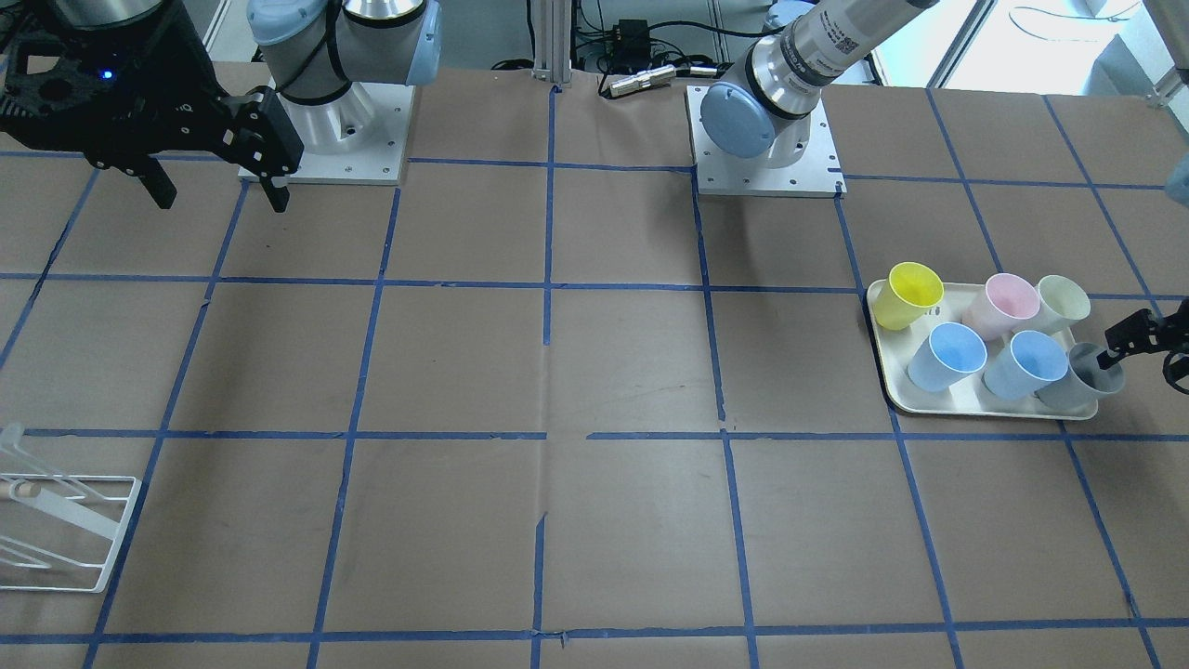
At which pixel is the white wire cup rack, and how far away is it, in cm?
(105, 501), 77.8 cm
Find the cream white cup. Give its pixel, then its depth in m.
(1063, 302), 0.931 m
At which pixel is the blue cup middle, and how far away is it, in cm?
(1033, 360), 88.8 cm
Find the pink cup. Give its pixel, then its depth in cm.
(1007, 300), 93.8 cm
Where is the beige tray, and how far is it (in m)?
(934, 363), 0.857 m
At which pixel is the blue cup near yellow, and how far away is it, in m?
(954, 351), 0.894 m
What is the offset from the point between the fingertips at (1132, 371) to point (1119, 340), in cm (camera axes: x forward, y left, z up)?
-5.6, 6.3, 4.1
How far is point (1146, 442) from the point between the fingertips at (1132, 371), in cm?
11.4
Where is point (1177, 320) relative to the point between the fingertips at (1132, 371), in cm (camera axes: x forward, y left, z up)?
-9.4, 2.5, 6.5
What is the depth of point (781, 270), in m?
1.002
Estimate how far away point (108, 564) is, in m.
0.744
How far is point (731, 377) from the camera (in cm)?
90.5
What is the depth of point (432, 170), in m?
1.079
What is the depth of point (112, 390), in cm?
85.8
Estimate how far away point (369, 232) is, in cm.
100.2
